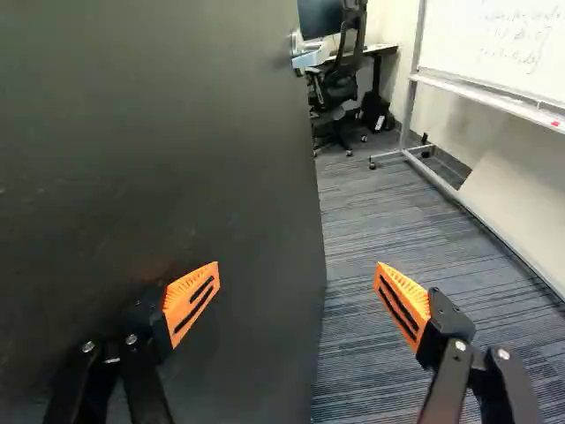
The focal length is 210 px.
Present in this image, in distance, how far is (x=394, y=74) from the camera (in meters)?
2.20

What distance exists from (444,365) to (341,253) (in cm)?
119.1

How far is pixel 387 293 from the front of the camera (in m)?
0.16

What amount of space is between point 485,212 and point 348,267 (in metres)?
0.86

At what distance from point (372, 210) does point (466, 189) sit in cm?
57.2

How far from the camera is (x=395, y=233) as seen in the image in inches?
50.83

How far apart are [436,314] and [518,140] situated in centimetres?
140.4

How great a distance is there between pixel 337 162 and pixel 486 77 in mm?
1204

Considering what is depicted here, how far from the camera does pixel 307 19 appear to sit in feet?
6.72

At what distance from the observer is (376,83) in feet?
8.23

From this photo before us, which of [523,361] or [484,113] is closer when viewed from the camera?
[523,361]

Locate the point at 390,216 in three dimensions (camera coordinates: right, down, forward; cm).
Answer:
(67.2, -3.1, 140.0)

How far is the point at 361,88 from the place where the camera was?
8.604 ft

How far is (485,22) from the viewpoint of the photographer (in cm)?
85.9

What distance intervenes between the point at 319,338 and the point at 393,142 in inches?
80.72

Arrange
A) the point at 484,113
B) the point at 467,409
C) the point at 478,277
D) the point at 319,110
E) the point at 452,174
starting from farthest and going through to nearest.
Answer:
the point at 319,110
the point at 452,174
the point at 484,113
the point at 478,277
the point at 467,409

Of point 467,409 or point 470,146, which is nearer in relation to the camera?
point 467,409

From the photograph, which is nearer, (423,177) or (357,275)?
(357,275)

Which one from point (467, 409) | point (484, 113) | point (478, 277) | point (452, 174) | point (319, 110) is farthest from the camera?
point (319, 110)

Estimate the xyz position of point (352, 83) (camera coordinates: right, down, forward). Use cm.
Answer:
(56.0, -124.1, 187.4)

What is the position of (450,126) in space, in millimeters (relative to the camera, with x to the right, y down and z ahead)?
(1222, -722, 1578)

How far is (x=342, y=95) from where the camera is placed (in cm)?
184.8

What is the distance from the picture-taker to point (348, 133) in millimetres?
2509
